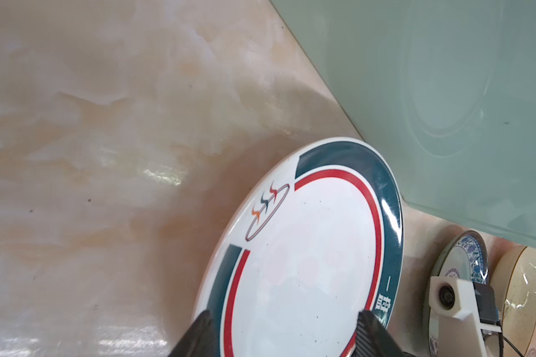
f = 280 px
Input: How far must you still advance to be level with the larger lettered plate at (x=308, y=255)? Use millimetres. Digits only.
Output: 83
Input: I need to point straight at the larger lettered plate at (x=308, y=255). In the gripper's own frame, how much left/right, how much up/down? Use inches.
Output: right by 0.6 and down by 2.0
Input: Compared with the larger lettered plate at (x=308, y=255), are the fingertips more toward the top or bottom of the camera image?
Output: bottom
